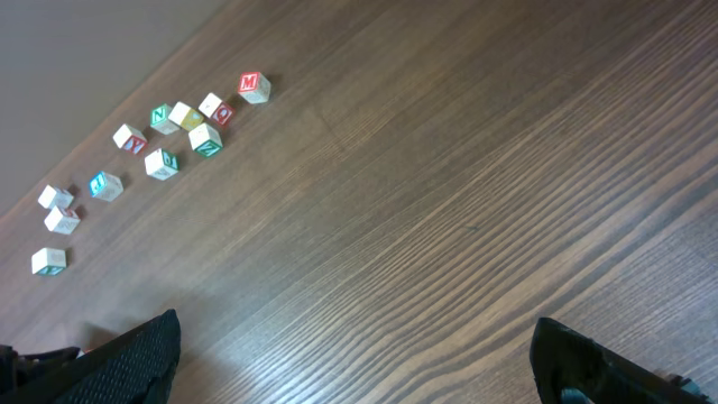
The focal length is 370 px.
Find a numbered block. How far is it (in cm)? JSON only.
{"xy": [255, 85], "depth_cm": 48.5}
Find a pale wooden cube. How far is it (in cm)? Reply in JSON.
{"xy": [48, 258], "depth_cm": 52.8}
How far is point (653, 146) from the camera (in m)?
0.336
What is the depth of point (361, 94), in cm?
46.0
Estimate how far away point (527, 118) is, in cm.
38.3
